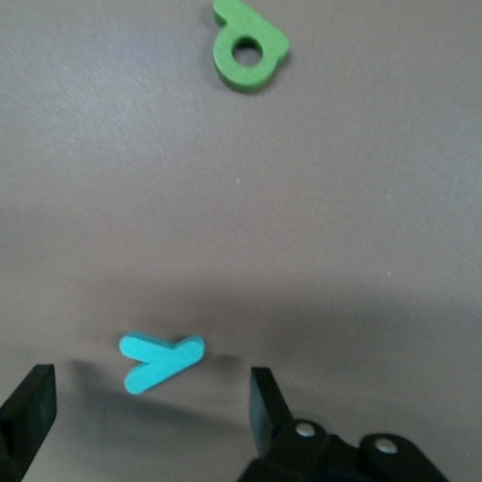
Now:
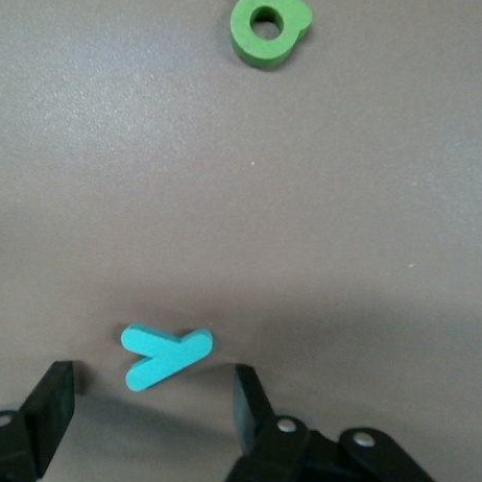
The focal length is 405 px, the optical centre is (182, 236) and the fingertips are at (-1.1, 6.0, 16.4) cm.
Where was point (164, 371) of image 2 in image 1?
[161, 375]
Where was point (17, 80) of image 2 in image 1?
[18, 109]
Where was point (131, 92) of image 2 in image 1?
[124, 117]
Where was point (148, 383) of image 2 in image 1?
[146, 386]
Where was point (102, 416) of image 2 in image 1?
[107, 413]
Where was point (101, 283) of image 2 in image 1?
[100, 295]
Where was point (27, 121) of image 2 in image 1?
[29, 146]
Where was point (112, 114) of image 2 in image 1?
[106, 138]
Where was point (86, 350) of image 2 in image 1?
[87, 352]
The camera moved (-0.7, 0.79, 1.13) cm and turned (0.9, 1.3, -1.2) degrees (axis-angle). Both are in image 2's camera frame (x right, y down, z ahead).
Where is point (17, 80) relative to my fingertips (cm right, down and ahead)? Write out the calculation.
Same point in image 1: (18, 109)
Lens distortion: small
Without the rotation = (18, 109) rotated by (-0.9, -1.3, 1.2) degrees = (11, 111)
Parallax in y = 111 - 80 = 31 px
Pixels from centre = 111 - 236 = -125 px
Depth = (focal length × move down - pixels from centre × move ahead) / parallax = (405 × 0.79 - (-125) × 1.13) / 31 = (319.95 - (-141.25)) / 31 = 461.2 / 31 = 14.9 cm
Right of the camera = (x - centre x) × depth / focal length = (17 - 182) × 14.9 / 405 = -6.1 cm
Down from the camera = (y - centre y) × depth / focal length = (80 - 236) × 14.9 / 405 = -5.7 cm
Offset = (right, down, depth) - fingertips = (-6.1, -5.7, 14.9) - (-1.1, 6.0, 16.4) = (-5.0, -11.7, -1.5) cm
Between the fingers? no
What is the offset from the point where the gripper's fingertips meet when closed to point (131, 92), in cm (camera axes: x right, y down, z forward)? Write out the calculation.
Same point in image 1: (124, 117)
Lens distortion: small
Without the rotation = (124, 117) rotated by (-0.9, -1.3, 1.2) degrees = (117, 122)
Parallax in y = 122 - 92 = 30 px
Pixels from centre = 122 - 236 = -114 px
Depth = (focal length × move down - pixels from centre × move ahead) / parallax = (405 × 0.79 - (-114) × 1.13) / 30 = (319.95 - (-128.82)) / 30 = 448.77 / 30 = 15.0 cm
Right of the camera = (x - centre x) × depth / focal length = (131 - 182) × 15.0 / 405 = -1.9 cm
Down from the camera = (y - centre y) × depth / focal length = (92 - 236) × 15.0 / 405 = -5.3 cm
Offset = (right, down, depth) - fingertips = (-1.9, -5.3, 15.0) - (-1.1, 6.0, 16.4) = (-0.8, -11.3, -1.4) cm
Between the fingers? no
